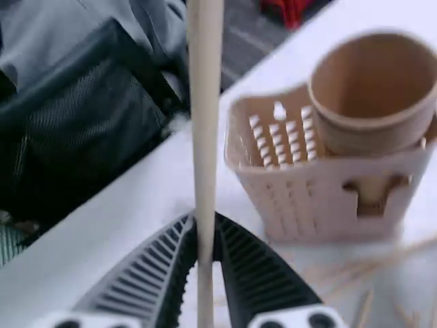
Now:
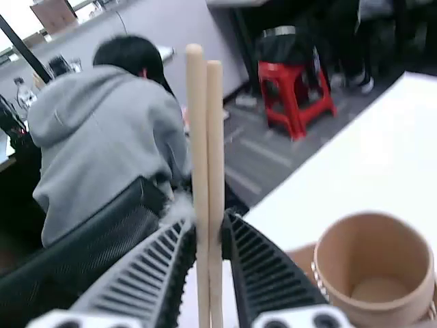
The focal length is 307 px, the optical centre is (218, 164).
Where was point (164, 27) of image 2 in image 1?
out of view
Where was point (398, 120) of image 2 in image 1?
out of view
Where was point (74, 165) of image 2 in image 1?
[39, 29]
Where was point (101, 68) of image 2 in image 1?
out of view
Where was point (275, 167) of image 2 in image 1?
hidden
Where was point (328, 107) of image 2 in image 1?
out of view
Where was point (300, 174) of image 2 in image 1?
[292, 41]
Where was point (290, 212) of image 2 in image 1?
[278, 80]
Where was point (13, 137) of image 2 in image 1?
out of view
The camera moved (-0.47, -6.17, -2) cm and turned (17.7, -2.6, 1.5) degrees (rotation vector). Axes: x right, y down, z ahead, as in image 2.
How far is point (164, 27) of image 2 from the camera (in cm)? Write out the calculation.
Match in image 1: out of view, so can't triangulate
Depth ~ 201.7 cm
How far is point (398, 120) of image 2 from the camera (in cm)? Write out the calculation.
Match in image 1: out of view, so can't triangulate
Depth ~ 57.3 cm
